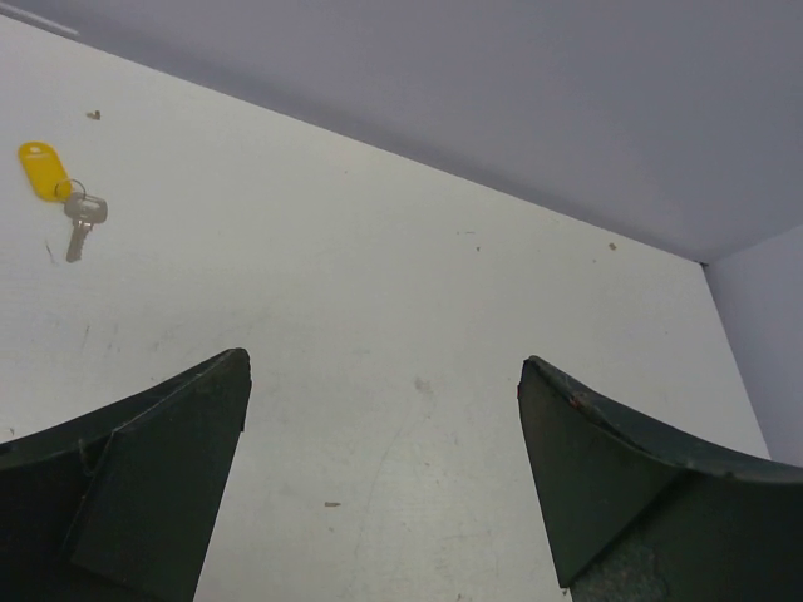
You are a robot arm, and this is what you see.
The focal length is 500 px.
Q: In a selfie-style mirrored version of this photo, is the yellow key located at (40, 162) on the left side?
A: no
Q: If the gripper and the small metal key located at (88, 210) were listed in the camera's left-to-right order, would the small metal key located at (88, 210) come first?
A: yes
